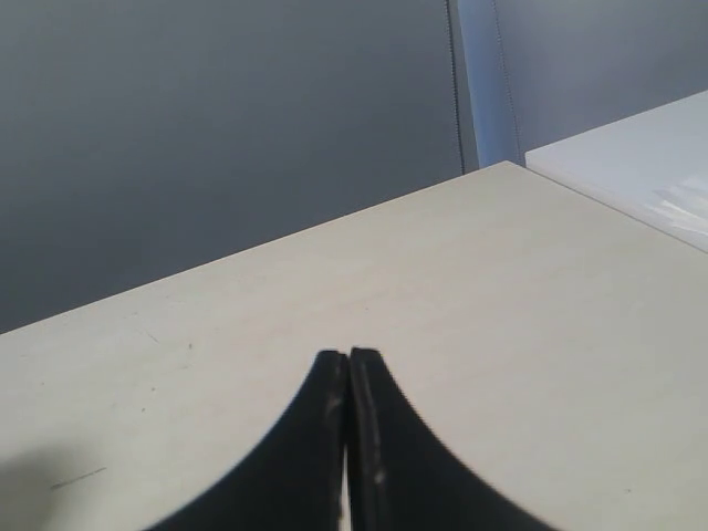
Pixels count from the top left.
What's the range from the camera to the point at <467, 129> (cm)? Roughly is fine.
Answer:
About 100 cm.
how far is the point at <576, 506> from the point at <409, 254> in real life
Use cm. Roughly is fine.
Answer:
My estimate is 30 cm.
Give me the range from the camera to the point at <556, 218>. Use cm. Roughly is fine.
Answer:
The camera is 56 cm from the point at <556, 218>.
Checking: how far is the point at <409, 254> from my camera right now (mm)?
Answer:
563 mm or so.
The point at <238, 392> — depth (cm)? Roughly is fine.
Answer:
Roughly 44 cm.
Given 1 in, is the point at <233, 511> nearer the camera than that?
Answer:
Nope.
